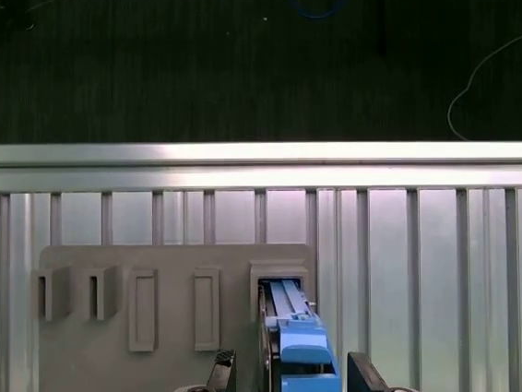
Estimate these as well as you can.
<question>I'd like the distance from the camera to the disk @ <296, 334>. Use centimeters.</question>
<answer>12.9</answer>
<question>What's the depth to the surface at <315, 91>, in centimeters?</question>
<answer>109.4</answer>
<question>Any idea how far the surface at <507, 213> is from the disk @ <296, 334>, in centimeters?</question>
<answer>24.5</answer>
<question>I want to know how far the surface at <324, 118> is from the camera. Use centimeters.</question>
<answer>108.7</answer>
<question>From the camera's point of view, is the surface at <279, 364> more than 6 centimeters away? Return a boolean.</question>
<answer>True</answer>
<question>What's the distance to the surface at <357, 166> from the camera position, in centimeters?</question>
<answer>28.6</answer>
